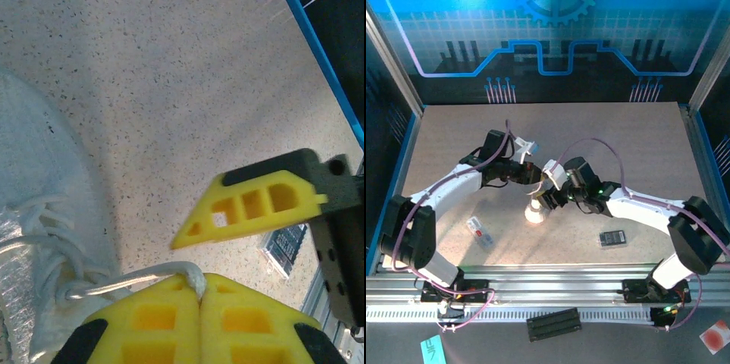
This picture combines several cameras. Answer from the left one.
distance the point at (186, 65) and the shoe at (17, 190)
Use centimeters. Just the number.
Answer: 24
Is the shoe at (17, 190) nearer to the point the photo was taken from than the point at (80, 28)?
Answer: Yes.
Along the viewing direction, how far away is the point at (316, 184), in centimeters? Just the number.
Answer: 11
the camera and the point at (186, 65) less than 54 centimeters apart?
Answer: Yes.
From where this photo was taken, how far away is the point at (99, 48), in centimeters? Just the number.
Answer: 27
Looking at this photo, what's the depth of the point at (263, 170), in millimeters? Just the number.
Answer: 117
